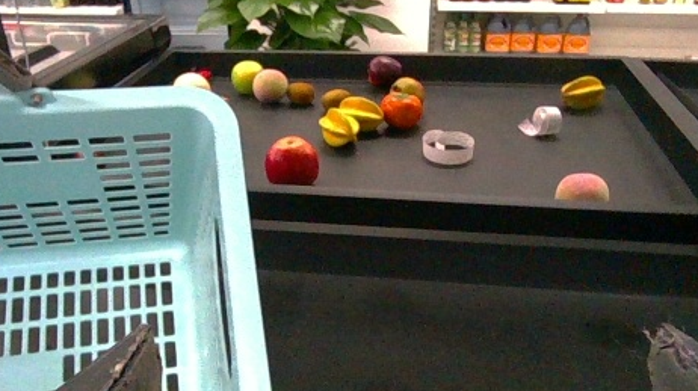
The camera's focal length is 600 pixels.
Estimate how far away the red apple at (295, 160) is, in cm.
105.6
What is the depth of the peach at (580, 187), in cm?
90.0
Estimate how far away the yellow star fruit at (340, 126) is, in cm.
121.7
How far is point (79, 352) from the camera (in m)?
0.464
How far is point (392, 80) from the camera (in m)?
1.485
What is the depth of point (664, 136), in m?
1.178
